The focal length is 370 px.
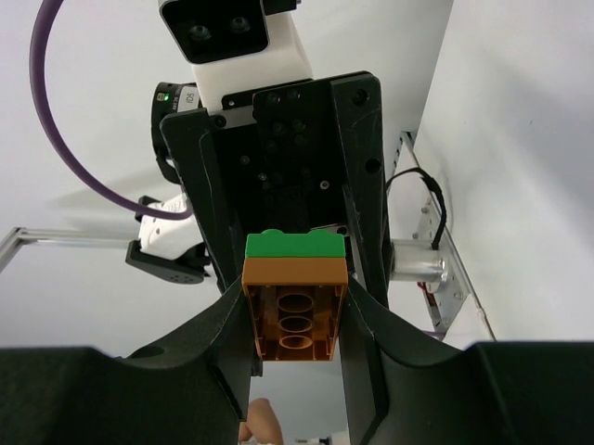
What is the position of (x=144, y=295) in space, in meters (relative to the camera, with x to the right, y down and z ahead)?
(-0.496, 0.213, 1.130)

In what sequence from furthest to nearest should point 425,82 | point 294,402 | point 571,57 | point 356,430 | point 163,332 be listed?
point 294,402 > point 163,332 > point 425,82 > point 571,57 > point 356,430

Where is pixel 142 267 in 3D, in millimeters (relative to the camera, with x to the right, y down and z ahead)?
(-209, 52, 471)

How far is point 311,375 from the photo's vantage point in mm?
1506

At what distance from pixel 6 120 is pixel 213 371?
961mm

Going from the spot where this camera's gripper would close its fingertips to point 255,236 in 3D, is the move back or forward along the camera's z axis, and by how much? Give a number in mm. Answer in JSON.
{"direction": "back", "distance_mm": 30}

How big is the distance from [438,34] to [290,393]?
1464 millimetres

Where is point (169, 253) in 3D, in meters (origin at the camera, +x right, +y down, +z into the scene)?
(-0.170, 0.034, 0.462)

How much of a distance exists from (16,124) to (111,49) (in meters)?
0.299

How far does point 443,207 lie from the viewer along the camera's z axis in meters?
0.537

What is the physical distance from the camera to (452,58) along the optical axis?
22.03 inches

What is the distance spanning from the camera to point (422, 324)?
620 mm

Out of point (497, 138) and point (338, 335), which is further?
point (497, 138)

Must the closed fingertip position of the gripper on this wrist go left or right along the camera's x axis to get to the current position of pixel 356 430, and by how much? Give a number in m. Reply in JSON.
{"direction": "right", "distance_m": 0.017}

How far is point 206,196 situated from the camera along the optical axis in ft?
0.558

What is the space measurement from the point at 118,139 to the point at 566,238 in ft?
2.686

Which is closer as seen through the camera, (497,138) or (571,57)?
(571,57)

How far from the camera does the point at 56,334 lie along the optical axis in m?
1.296

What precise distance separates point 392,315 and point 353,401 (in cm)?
2.9

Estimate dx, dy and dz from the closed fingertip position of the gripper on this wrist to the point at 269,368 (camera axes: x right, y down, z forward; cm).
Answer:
(-13.4, 54.6, 131.0)

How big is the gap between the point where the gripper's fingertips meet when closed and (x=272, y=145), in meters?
0.073

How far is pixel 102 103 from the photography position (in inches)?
29.01

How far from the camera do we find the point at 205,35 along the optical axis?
0.162m

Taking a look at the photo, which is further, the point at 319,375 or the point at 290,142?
the point at 319,375

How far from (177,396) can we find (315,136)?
0.497ft

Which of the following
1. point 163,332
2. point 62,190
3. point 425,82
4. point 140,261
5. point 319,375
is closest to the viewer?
point 140,261

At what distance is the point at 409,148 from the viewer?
0.739 m
